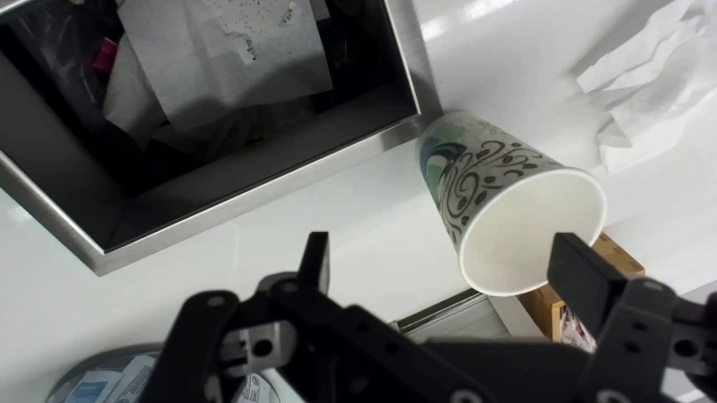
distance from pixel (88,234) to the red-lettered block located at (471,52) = no red-lettered block in this image
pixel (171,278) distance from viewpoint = 34 centimetres
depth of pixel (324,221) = 34 centimetres
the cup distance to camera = 23 centimetres
